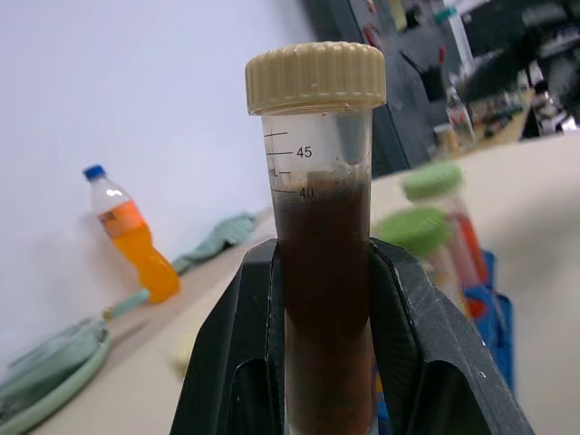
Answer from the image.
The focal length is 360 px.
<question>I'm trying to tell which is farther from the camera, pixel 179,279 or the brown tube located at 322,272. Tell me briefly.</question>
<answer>The farther one is pixel 179,279.</answer>
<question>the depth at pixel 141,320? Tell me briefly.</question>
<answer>The depth is 56.5 cm.</answer>
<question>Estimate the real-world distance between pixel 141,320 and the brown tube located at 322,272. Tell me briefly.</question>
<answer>55.9 cm</answer>
